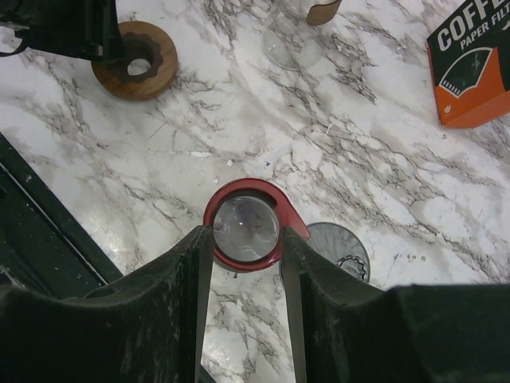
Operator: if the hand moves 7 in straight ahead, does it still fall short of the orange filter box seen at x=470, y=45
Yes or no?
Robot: Yes
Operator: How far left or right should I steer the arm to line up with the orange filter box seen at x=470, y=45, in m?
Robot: 0.263 m right
